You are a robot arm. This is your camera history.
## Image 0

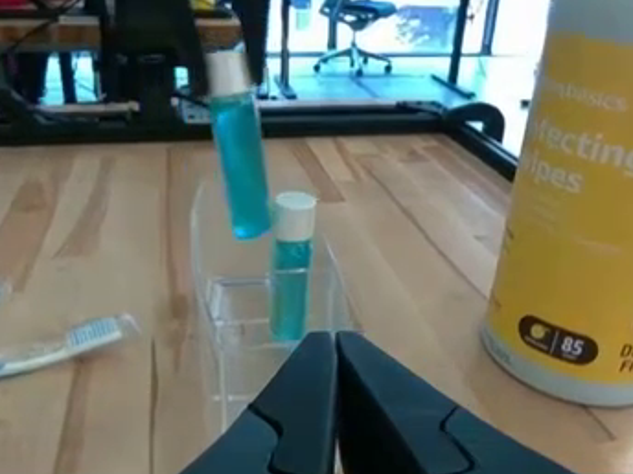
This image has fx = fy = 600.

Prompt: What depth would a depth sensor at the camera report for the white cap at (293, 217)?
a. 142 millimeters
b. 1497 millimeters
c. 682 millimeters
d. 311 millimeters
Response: d

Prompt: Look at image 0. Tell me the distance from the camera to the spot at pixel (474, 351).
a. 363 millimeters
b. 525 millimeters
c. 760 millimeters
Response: a

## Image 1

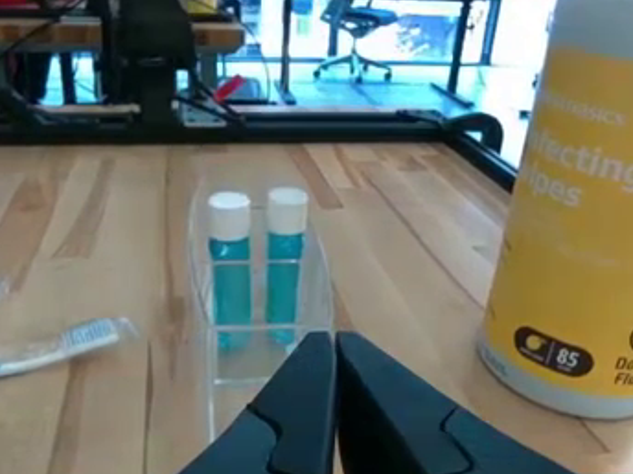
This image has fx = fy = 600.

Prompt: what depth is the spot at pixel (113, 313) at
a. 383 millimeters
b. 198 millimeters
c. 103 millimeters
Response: a

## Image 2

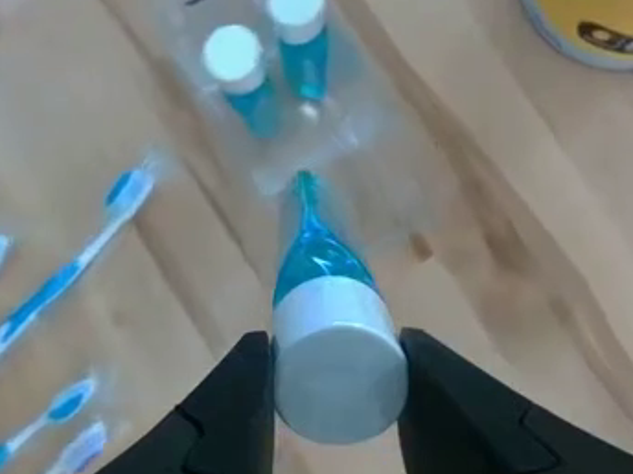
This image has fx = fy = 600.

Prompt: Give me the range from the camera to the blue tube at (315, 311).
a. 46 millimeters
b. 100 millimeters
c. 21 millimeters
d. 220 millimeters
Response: b

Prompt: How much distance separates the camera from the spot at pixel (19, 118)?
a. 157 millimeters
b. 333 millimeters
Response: b

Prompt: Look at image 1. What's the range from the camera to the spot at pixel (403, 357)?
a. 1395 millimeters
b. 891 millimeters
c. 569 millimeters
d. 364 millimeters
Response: d

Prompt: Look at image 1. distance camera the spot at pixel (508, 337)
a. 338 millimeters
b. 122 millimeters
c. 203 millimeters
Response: a

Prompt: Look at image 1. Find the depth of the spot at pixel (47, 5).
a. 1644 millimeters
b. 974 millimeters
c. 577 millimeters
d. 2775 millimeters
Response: a

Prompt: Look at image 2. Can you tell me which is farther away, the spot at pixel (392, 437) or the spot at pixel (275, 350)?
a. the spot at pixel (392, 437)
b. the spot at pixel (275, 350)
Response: a

